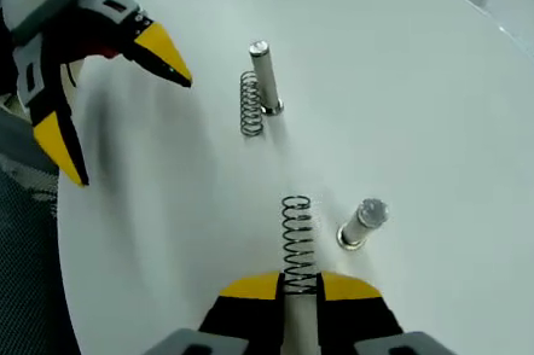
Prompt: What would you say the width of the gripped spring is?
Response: 0.018 m.

